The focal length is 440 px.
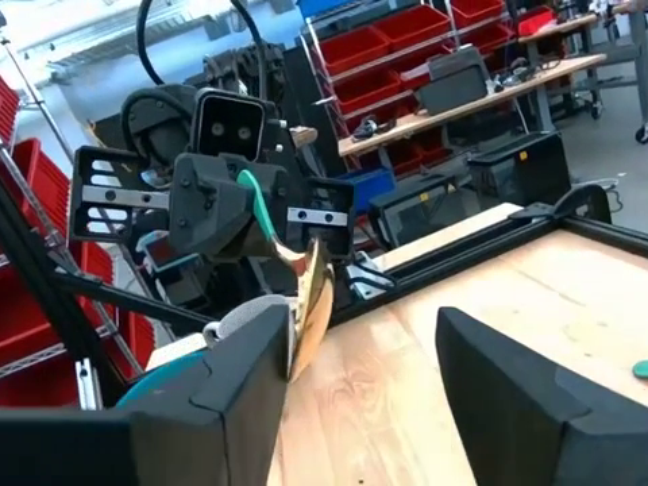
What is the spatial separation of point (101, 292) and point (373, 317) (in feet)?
1.247

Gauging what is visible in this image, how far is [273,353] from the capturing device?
0.081 metres

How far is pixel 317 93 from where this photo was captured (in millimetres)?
3700

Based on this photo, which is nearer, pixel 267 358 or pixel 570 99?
pixel 267 358

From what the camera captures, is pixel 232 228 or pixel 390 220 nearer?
pixel 232 228

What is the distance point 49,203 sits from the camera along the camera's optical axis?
144.5 cm

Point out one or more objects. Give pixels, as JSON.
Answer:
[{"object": "spoon bowl", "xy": [311, 304]}]

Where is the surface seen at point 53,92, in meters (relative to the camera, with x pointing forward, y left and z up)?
(4.368, 2.745, 1.526)

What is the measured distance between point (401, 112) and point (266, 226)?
3.563 meters

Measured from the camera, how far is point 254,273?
2799 millimetres

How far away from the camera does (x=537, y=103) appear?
305.1cm

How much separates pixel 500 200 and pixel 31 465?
2574 mm

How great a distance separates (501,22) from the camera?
3.541m

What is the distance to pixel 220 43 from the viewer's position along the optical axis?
4.409 metres

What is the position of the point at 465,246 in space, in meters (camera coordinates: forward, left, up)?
(0.712, -0.231, -0.006)

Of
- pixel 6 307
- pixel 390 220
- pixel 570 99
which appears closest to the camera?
pixel 6 307

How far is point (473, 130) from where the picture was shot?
10.821 ft

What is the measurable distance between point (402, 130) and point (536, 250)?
2.364 m
